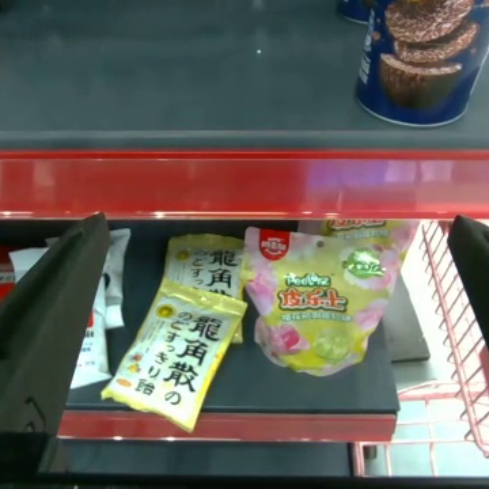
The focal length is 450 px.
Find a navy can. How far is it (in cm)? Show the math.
Location: (429, 35)
Endpoints: (364, 45), (480, 67)
Size in pixels = √((480 - 364)² + (67 - 45)²) = 118 px
Actual size ≈ 5.9 cm
Distance = focal length × actual size / size in pixels = 450 × 5.9 / 118 = 22.5 cm
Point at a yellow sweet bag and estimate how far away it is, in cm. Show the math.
Location: (173, 357)
Endpoints: (147, 410), (200, 291)
Size in pixels = √((200 - 147)² + (410 - 291)²) = 130 px
Actual size ≈ 18.0 cm
Distance = focal length × actual size / size in pixels = 450 × 18.0 / 130 = 62.3 cm
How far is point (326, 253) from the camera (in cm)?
50.6
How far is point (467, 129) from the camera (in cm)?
24.7
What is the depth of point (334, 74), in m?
0.29
